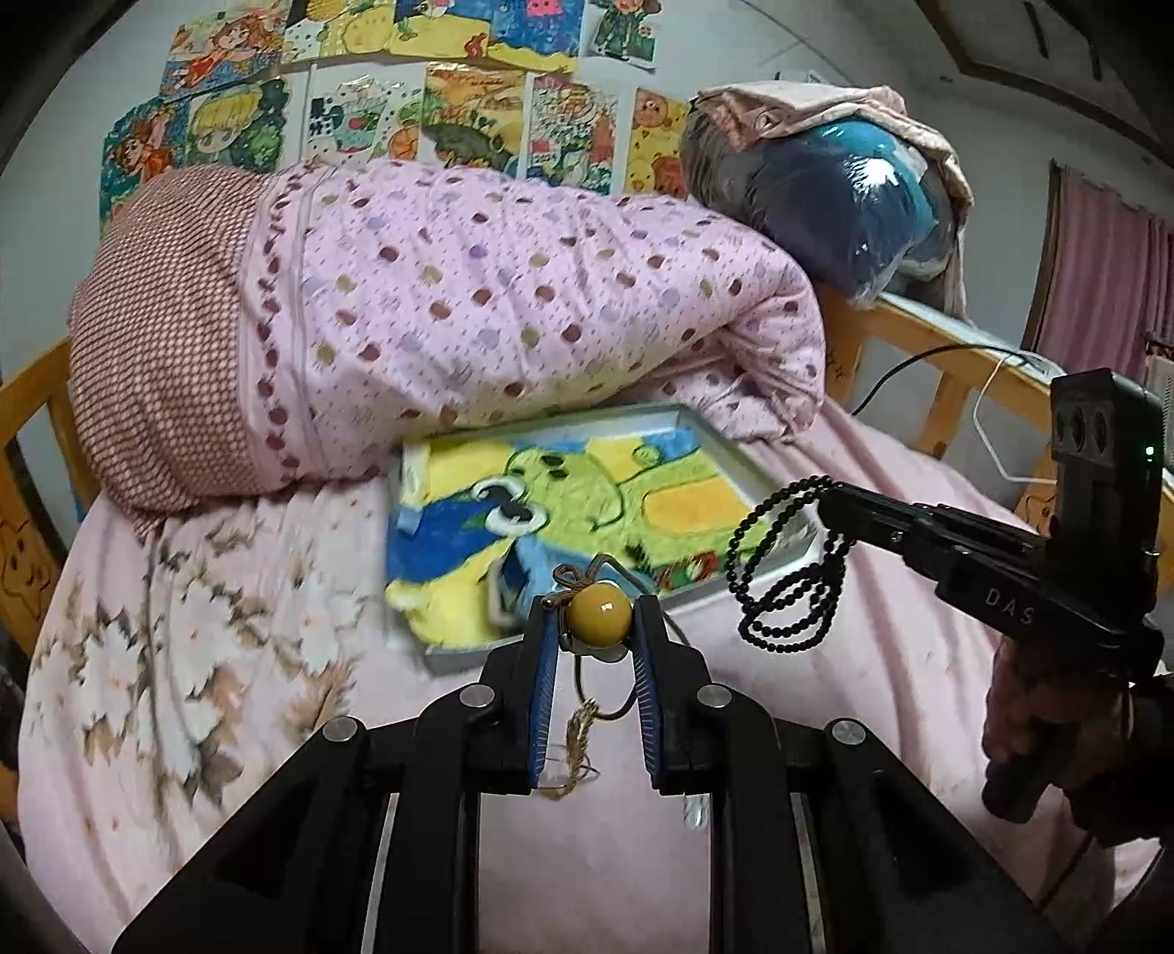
1. From the gripper camera's point of view, where exactly is the yellow bead? Please answer with x, y, z in millimeters using the axes x right, y down, z forward.
(3, 29, 111)
